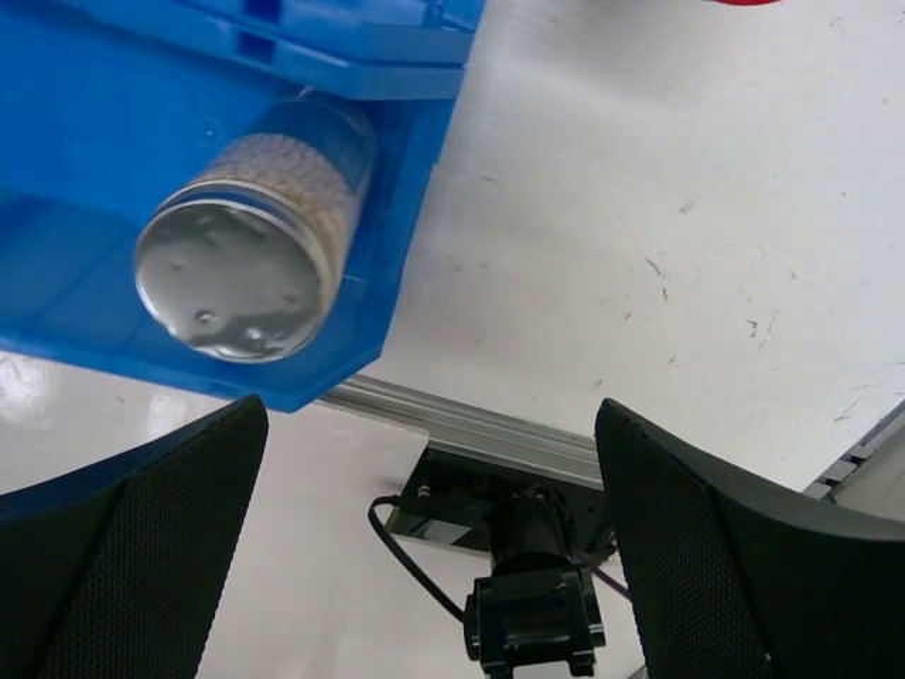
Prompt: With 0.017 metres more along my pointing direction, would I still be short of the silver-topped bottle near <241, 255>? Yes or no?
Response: Yes.

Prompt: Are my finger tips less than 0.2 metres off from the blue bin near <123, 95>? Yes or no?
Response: No.

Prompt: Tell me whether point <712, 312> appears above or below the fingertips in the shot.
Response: Above.

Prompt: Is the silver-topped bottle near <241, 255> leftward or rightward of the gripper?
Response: left

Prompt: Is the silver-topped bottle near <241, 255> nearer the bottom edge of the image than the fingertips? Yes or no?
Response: No.

